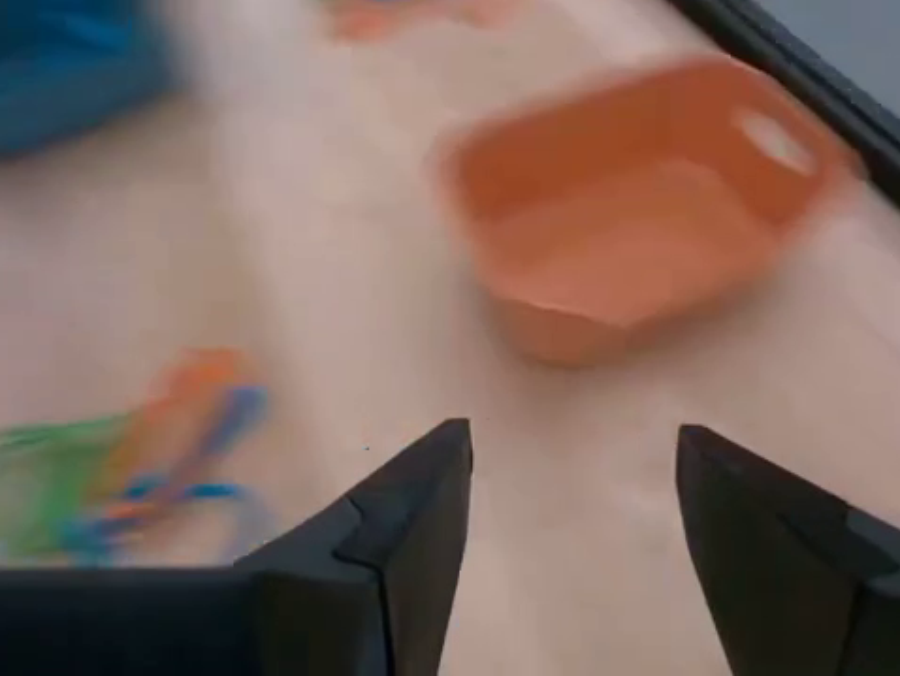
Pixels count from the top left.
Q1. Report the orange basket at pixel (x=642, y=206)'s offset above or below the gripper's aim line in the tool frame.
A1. 0.4 inches up

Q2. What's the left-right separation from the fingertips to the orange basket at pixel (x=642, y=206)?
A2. 1.9 inches right

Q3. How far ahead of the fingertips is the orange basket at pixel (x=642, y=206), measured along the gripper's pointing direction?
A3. Approximately 8.3 inches

